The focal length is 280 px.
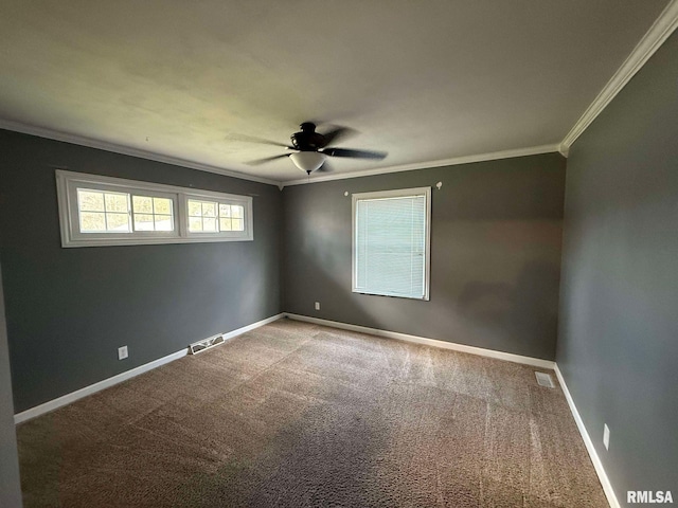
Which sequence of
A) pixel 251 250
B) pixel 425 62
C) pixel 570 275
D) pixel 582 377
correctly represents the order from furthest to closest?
1. pixel 251 250
2. pixel 570 275
3. pixel 582 377
4. pixel 425 62

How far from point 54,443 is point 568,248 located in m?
4.58

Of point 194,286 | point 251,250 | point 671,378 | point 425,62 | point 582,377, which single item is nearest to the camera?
point 671,378

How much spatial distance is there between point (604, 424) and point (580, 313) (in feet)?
2.78

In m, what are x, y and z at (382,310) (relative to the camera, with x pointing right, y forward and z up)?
(0.65, 4.09, -0.84)

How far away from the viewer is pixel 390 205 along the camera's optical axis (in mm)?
3930

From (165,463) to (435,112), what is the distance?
3099 mm

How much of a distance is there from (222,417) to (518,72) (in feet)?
10.5

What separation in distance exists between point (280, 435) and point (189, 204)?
286 cm

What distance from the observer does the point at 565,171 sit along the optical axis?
2883 mm

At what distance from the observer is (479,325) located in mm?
3424

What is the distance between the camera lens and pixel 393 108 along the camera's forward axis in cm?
199

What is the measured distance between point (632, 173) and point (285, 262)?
14.2 feet

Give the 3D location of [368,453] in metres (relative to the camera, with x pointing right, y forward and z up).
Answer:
(0.20, 1.93, -1.39)

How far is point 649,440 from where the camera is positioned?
1236 millimetres

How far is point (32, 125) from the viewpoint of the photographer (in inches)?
88.8

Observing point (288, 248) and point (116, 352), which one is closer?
point (116, 352)

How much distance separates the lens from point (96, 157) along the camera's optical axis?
2699mm

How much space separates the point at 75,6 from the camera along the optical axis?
3.52 feet

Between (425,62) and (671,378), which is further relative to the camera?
(425,62)

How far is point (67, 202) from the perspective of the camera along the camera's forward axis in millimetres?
2504

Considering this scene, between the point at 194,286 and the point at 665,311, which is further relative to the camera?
the point at 194,286

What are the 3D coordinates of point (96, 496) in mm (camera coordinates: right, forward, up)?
(-1403, 1609, -1410)
